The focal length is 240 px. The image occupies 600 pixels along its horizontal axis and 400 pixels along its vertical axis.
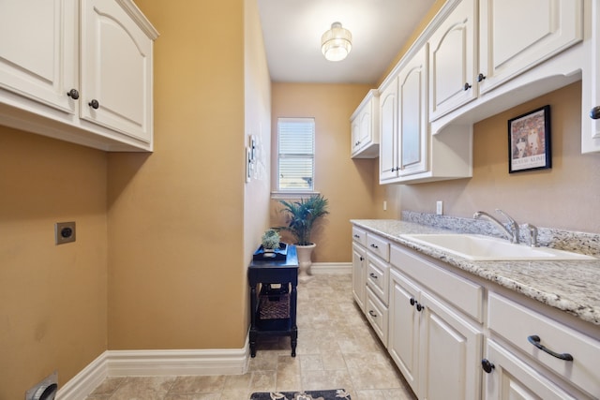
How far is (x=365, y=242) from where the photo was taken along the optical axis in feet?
7.21

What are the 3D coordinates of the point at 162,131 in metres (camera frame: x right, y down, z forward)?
(-0.92, -0.46, 1.58)

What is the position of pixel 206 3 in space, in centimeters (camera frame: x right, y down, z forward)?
(-63, -132, 159)

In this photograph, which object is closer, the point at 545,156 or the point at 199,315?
the point at 545,156

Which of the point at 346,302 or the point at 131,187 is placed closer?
the point at 131,187

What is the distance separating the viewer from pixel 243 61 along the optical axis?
162cm

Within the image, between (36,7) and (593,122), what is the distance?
1.96 metres

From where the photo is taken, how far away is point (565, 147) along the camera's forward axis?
1109 millimetres

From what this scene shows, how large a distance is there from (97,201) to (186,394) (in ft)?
4.28

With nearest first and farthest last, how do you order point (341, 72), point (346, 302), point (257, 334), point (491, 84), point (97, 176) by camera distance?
1. point (491, 84)
2. point (97, 176)
3. point (257, 334)
4. point (346, 302)
5. point (341, 72)

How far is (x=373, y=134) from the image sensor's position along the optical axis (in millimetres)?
2787

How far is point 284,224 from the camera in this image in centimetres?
374

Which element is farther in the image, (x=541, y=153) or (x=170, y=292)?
(x=170, y=292)

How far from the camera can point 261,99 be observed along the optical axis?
8.38ft

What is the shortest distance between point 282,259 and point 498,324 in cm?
137

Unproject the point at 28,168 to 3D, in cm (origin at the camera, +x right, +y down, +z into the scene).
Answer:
(-127, -15, 111)

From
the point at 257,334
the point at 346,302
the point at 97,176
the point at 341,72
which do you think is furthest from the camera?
the point at 341,72

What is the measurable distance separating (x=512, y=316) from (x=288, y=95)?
12.1ft

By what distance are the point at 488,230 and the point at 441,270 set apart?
2.30 ft

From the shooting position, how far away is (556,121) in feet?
3.75

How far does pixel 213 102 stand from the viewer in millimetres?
1609

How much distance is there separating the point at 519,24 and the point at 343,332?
2283 millimetres

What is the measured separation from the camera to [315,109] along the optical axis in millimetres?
3754
